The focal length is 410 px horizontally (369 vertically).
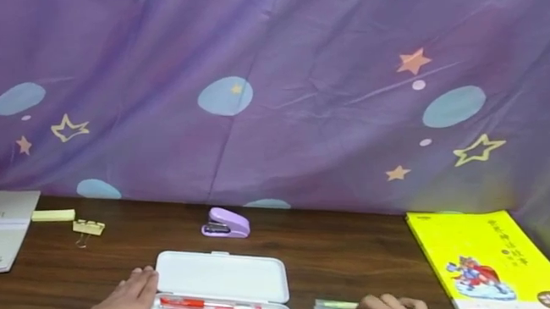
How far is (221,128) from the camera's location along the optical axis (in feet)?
1.997

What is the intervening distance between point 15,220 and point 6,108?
10.80 inches

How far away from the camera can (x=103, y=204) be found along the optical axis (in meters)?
0.735

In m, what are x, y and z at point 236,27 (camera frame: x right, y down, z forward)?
(-0.045, -0.159, 0.488)

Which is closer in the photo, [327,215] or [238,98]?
[238,98]

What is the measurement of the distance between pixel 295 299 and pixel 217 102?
0.343m

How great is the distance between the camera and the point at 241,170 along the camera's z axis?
27.17 inches

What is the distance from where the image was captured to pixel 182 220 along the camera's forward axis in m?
0.736

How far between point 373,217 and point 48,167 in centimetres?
60.6

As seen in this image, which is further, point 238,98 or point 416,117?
point 416,117

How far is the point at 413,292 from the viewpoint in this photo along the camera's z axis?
70.5 cm

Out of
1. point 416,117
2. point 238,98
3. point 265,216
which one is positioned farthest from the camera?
point 265,216

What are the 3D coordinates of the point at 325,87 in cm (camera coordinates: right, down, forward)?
(6.0, -9.6, 58.5)

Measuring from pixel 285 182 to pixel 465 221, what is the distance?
0.331 meters

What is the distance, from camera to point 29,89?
50.2 centimetres

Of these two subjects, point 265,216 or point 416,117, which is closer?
point 416,117

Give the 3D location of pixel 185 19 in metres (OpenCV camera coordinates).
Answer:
(-0.102, -0.173, 0.483)

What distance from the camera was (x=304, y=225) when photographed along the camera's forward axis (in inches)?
31.23

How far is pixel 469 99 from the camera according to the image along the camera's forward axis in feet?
2.100

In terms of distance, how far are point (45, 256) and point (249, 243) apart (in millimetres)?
348

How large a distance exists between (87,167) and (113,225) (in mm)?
126

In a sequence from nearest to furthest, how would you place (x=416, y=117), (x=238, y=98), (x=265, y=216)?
(x=238, y=98), (x=416, y=117), (x=265, y=216)

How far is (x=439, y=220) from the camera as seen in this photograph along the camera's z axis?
83.1cm
